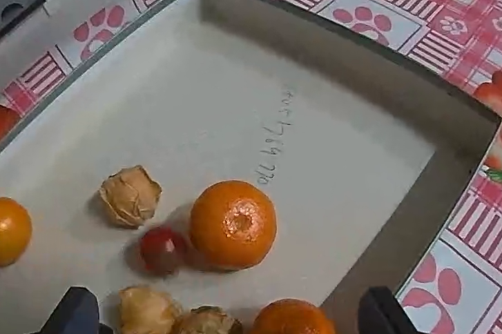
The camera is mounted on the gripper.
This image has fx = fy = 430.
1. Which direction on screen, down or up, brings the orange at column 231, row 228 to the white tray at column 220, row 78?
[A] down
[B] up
[B] up
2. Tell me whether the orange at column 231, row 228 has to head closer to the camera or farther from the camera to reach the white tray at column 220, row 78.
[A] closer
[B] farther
[B] farther
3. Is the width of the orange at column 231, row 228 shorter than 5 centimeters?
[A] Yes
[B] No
[A] Yes
